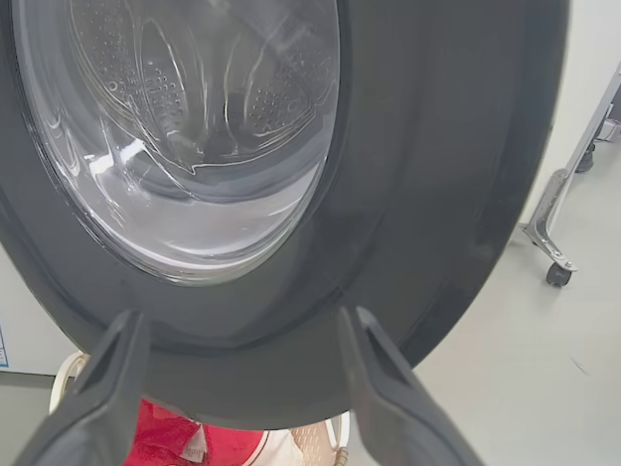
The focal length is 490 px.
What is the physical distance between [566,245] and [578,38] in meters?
0.555

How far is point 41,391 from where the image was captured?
0.591 meters

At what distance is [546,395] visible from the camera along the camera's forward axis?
0.824 metres

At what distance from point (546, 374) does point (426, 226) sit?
79.6cm

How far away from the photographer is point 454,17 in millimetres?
174

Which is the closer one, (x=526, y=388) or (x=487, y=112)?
(x=487, y=112)

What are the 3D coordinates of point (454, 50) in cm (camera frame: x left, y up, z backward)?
(-4.9, 6.2, -17.7)

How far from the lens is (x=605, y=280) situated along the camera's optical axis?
1246 mm

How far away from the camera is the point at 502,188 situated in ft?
0.593

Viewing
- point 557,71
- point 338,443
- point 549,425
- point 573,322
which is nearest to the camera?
point 557,71

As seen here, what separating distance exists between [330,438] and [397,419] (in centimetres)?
43.7

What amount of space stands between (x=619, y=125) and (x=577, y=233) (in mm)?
1683

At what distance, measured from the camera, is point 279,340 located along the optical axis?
251 millimetres

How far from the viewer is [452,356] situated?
2.813ft

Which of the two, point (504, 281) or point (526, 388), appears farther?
point (504, 281)

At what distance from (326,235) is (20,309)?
46.9 cm

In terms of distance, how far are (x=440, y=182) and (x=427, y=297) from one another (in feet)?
0.153

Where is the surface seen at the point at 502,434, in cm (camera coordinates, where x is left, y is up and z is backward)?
(-26.6, -28.3, -72.7)

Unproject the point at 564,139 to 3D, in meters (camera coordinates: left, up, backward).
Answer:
(-0.546, 0.201, -1.148)

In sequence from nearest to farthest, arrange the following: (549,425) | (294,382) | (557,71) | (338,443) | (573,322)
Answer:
(557,71), (294,382), (338,443), (549,425), (573,322)

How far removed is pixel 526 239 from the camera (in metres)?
1.330

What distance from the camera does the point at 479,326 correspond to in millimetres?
955

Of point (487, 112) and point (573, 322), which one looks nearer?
point (487, 112)
